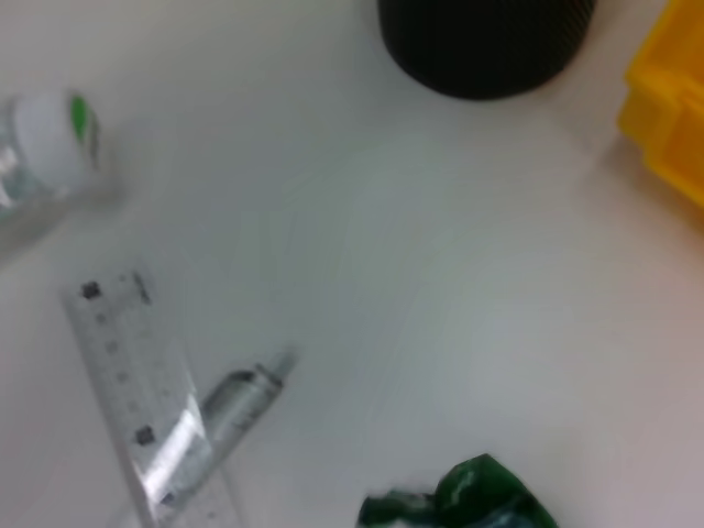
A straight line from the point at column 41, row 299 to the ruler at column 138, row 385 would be 2 inches long.
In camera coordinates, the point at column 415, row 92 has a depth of 10 inches.
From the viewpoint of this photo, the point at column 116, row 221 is 10 inches away.
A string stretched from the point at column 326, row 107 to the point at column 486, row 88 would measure 2 inches.
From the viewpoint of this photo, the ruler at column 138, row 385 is 9 inches away.
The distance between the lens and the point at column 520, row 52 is 9 inches.
